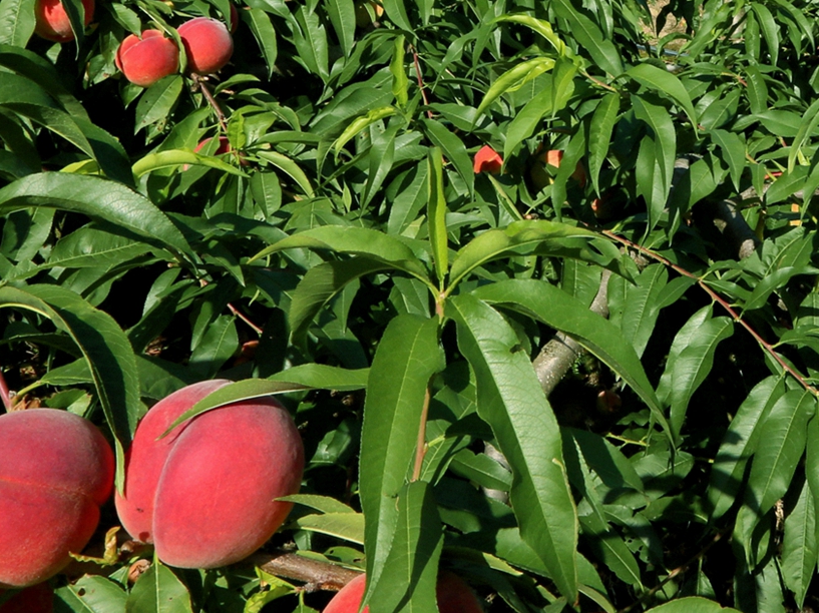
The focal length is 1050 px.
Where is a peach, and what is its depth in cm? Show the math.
Pixel: (211, 478)
Opposite edges: (131, 536), (291, 416)
Size in pixels = √((291 - 131)² + (536 - 416)²) = 200 px
True size ≈ 8.2 cm
Depth = focal length × true size / size in pixels = 1050 × 8.2 / 200 = 43.0 cm
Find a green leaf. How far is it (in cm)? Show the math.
Pixel: (523, 436)
Opposite edges: (459, 295), (574, 596)
Size in pixels = √((574 - 459)² + (596 - 295)²) = 322 px
True size ≈ 11.4 cm
Depth = focal length × true size / size in pixels = 1050 × 11.4 / 322 = 37.2 cm
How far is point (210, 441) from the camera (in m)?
0.43
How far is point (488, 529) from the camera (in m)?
0.47
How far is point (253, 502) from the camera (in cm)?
43.2
